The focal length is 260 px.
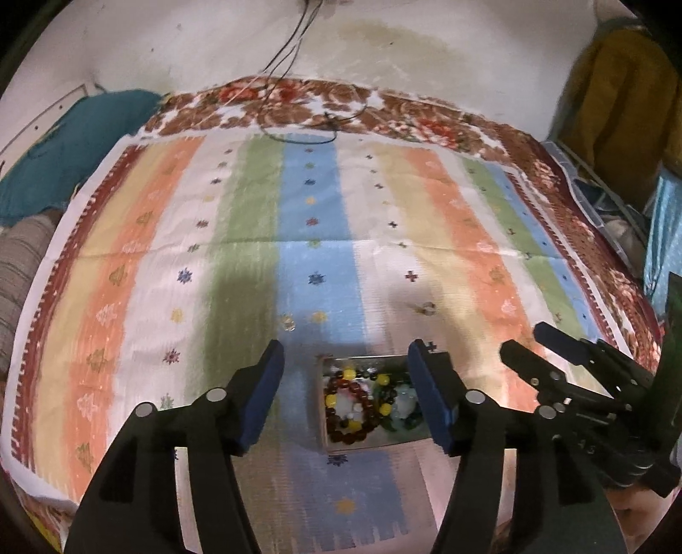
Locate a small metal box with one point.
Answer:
(324, 431)

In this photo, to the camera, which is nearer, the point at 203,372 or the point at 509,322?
the point at 203,372

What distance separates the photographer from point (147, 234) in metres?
0.350

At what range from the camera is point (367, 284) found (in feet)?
1.231

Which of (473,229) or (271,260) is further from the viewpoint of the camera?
(473,229)

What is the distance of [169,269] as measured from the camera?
12.67 inches

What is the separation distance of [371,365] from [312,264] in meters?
0.175

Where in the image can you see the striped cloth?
[316,222]

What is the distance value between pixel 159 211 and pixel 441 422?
51.8 cm

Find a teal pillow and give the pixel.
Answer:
(64, 149)

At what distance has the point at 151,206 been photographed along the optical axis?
15.28 inches

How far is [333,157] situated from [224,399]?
1.922 feet

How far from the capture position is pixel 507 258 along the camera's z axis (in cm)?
47.8

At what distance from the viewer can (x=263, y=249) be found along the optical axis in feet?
1.239

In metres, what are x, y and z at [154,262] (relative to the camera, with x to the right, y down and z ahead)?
(-0.291, -0.028, 0.322)

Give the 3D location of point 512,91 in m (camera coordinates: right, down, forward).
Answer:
(0.732, -0.831, 0.744)

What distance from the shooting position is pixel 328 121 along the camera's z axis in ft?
2.206

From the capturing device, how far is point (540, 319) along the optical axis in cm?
39.8

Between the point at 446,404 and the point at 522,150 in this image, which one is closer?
the point at 446,404

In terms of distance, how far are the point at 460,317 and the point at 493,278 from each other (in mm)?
133

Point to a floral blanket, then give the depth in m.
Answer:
(324, 100), 0.724 m
